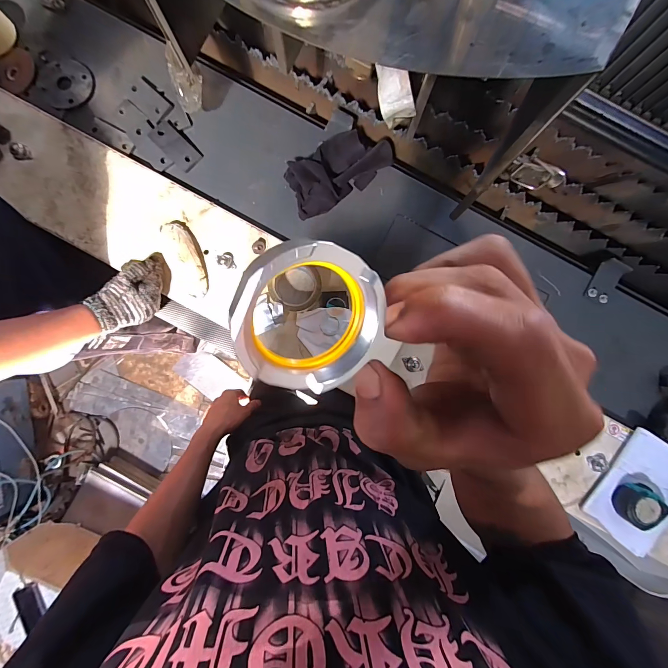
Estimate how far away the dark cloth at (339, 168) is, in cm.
65.7
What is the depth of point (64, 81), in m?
0.668
